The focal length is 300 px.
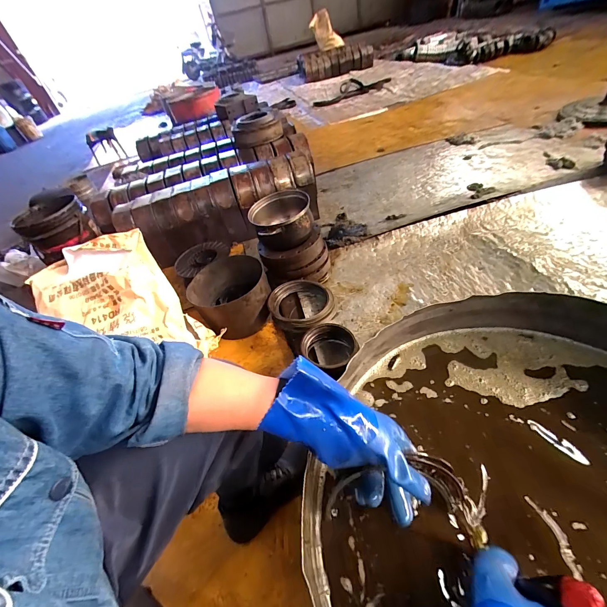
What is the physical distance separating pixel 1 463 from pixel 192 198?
1273 mm

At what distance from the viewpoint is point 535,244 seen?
1100mm

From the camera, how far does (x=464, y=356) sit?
0.512 meters

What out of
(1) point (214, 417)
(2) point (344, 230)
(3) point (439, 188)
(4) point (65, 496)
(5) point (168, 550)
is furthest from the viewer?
(3) point (439, 188)

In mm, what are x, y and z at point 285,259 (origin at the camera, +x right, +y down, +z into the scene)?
(-60, -145, 988)

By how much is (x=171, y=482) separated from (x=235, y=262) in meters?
0.796

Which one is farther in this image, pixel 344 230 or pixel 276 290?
pixel 344 230

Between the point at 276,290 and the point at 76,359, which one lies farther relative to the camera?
the point at 276,290

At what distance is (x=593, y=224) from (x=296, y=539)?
4.851ft

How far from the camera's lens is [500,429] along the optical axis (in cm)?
42.6

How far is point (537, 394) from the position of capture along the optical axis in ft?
1.477

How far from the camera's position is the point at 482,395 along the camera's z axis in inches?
18.20

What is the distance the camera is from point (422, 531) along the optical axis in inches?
14.19

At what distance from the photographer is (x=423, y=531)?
361mm

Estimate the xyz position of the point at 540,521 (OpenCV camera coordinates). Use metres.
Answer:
(0.278, 0.256, 0.350)

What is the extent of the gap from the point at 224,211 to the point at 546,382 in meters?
1.218

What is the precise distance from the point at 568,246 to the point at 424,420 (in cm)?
110.0

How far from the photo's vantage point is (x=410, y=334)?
0.524 metres

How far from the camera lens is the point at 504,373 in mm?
480

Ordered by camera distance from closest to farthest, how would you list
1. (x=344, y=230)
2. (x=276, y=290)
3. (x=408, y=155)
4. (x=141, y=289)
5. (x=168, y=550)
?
(x=168, y=550), (x=141, y=289), (x=276, y=290), (x=344, y=230), (x=408, y=155)

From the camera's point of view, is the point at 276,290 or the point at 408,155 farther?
the point at 408,155

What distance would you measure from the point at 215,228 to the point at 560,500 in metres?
1.317

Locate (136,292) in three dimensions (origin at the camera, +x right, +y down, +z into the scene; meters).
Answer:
(-0.455, -0.029, 0.811)
